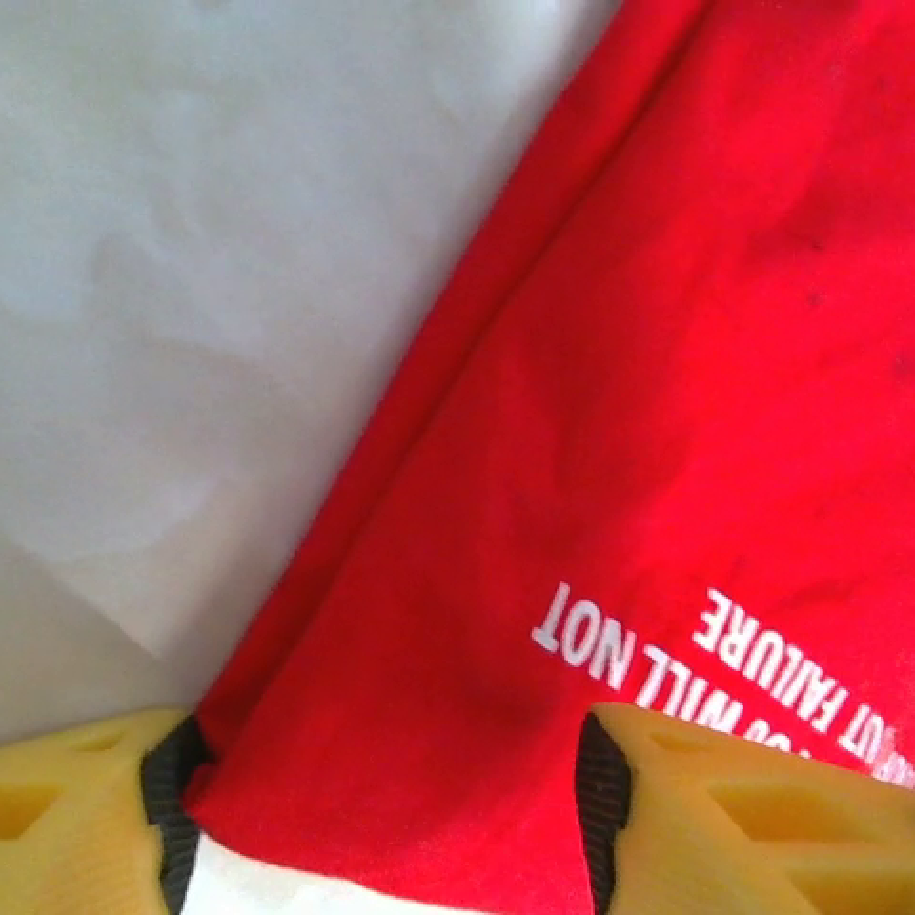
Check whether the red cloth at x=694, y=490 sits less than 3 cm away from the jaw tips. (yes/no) No
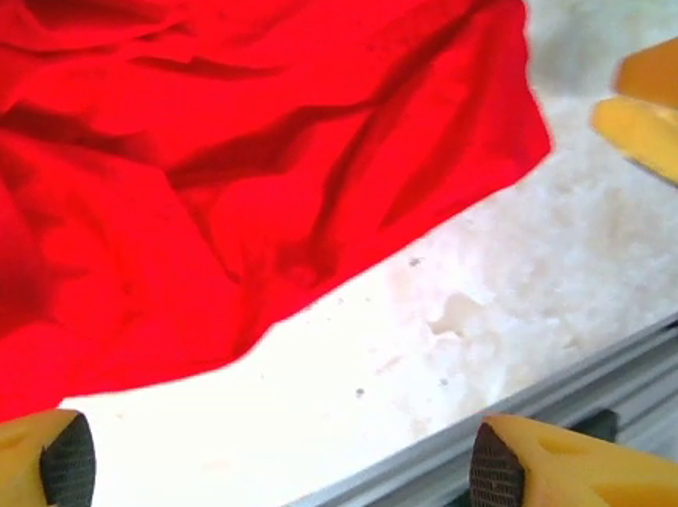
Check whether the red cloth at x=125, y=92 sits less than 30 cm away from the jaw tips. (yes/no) Yes
